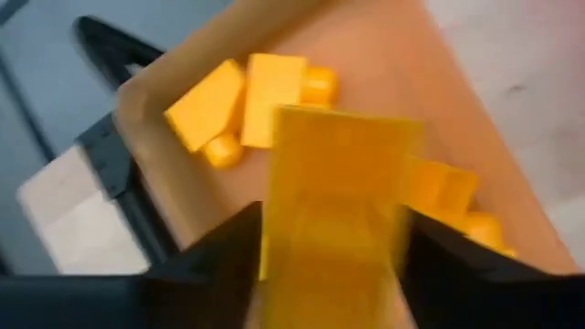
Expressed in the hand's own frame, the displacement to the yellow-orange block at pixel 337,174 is 0 centimeters to the right, 3 centimeters up and 2 centimeters back.
